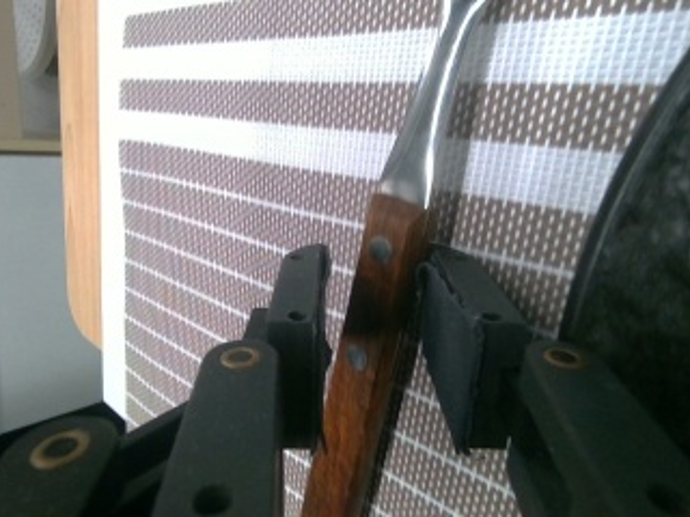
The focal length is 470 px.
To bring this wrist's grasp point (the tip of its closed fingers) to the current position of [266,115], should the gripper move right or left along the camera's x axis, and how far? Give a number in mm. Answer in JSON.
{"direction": "left", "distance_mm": 29}

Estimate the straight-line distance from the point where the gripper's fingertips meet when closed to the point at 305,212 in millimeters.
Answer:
31

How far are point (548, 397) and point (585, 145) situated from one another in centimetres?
5.0

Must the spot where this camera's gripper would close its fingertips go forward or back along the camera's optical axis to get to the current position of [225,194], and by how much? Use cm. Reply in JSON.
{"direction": "forward", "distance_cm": 3.7}

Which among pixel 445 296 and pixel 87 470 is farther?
pixel 445 296

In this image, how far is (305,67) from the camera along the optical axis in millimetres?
122

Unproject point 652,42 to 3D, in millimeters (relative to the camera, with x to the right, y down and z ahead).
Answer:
(50, -35, 77)

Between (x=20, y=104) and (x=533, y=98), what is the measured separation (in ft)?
4.11

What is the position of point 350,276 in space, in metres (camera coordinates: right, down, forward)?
(0.001, 0.005, 0.121)

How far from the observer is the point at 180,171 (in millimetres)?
162

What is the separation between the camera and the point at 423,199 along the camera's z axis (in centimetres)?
9.2

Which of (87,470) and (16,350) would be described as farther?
(16,350)

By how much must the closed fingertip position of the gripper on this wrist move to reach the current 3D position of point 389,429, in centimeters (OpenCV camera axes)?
(0.5, 3.5, 0.1)

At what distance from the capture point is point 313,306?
76mm

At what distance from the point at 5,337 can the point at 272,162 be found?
119.5 centimetres

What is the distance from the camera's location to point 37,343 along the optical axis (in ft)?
3.55

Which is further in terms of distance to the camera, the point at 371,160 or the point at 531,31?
the point at 371,160

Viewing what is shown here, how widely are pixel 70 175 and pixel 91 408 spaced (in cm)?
98.8

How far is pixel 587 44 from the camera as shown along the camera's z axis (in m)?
0.08

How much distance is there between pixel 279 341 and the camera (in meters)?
0.07

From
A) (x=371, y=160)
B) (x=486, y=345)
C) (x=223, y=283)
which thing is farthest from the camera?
(x=223, y=283)

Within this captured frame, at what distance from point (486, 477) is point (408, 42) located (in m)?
0.10

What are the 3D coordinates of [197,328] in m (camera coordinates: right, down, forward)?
(-0.054, 0.026, 0.169)

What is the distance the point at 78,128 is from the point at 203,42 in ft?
0.49

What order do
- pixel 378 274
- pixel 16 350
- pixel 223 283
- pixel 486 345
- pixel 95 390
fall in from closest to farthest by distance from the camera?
pixel 486 345
pixel 378 274
pixel 223 283
pixel 16 350
pixel 95 390

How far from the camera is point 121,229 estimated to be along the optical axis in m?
0.19

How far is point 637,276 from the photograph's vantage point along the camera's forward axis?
2.49 inches
